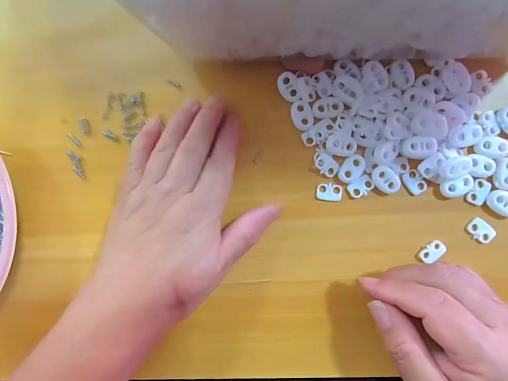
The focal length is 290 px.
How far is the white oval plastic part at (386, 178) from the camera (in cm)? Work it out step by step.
Opposite edges: (375, 168), (398, 191)
Actual size ~ 2.3 cm
Apparent size = sqrt((398 - 375)**2 + (191 - 168)**2) = 33 px
Distance from the camera = focal length * actual size / apparent size = 290 * 2.3 / 33 = 20.2 cm
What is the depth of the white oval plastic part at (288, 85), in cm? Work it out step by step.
Opposite edges: (288, 71), (288, 102)
Actual size ~ 2.2 cm
Apparent size = 102 - 71 = 31 px
Distance from the camera = focal length * actual size / apparent size = 290 * 2.2 / 31 = 20.6 cm
